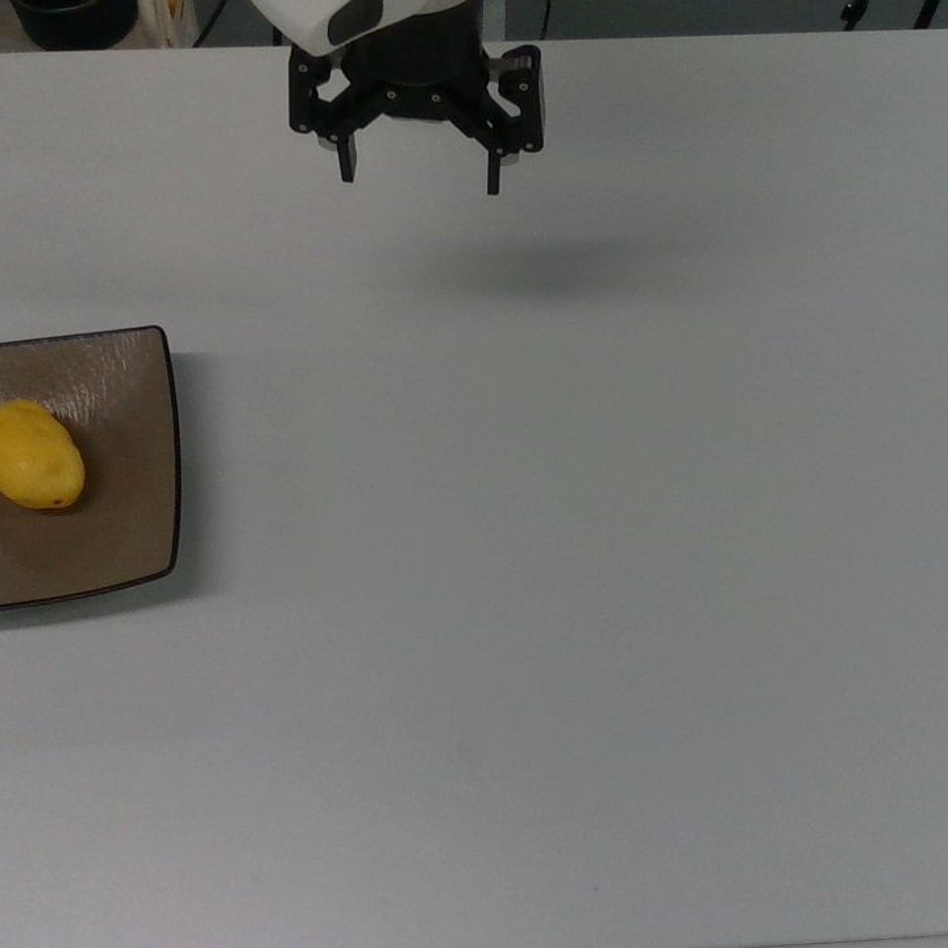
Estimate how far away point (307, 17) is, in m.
0.544
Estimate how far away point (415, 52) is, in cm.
61.1
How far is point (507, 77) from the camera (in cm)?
66.5
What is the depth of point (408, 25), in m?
0.595
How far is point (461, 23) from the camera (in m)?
0.608
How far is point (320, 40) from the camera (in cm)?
55.6
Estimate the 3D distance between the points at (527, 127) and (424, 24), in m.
0.109
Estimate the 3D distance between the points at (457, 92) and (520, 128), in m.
0.044
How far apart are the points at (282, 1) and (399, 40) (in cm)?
7.5
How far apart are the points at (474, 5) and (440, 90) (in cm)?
6.1
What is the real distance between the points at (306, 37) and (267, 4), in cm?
2.6
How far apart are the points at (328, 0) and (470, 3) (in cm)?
9.2
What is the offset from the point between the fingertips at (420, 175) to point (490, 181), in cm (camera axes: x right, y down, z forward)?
4.5, 0.8, -1.7
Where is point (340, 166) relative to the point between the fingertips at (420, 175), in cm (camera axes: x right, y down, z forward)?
-4.9, -0.1, -1.8
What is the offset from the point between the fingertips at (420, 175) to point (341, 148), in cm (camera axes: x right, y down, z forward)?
-4.6, -0.8, -3.3
